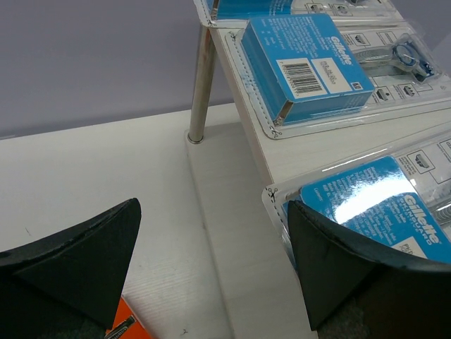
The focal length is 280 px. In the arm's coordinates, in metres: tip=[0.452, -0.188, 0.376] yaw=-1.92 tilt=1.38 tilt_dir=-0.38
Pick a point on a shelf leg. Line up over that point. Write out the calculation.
Shelf leg: pixel (207, 51)
Where the gripper would land: (186, 281)
Offset right in the image ~ -0.005 m (measured in the arm's xy plane; from this camera angle, the point appears right of the landing spot)
Offset up in the image ~ 0.213 m
Image right, in the arm's axes = (cos(yaw), sin(yaw)) = (cos(-1.92), sin(-1.92)) = (-0.342, -0.940)
Image up, in the arm's axes = (-sin(yaw), cos(yaw)) = (0.940, -0.342)
Move = offset right * image right + offset up * image up = -0.005 * (-0.342, -0.940) + 0.213 * (0.940, -0.342) = (0.202, -0.068) m
New position = tip + move = (0.452, -0.188) + (0.202, -0.068) = (0.654, -0.256) m
Distance to move = sqrt(0.202**2 + (-0.068)**2) = 0.213 m
Already lined up (within 0.02 m)? 0.213 >= 0.02, so no
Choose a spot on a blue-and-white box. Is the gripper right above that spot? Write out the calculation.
Blue-and-white box: pixel (309, 77)
Where the gripper would land: (186, 281)
Offset right in the image ~ 0.058 m
Offset up in the image ~ 0.087 m
Image right, in the arm's axes = (cos(yaw), sin(yaw)) = (cos(-1.92), sin(-1.92)) = (-0.342, -0.940)
Image up, in the arm's axes = (-sin(yaw), cos(yaw)) = (0.940, -0.342)
Move = offset right * image right + offset up * image up = 0.058 * (-0.342, -0.940) + 0.087 * (0.940, -0.342) = (0.062, -0.084) m
New position = tip + move = (0.452, -0.188) + (0.062, -0.084) = (0.514, -0.272) m
Distance to move = sqrt(0.062**2 + (-0.084)**2) = 0.104 m
Lined up (within 0.02 m)? 0.104 >= 0.02, so no
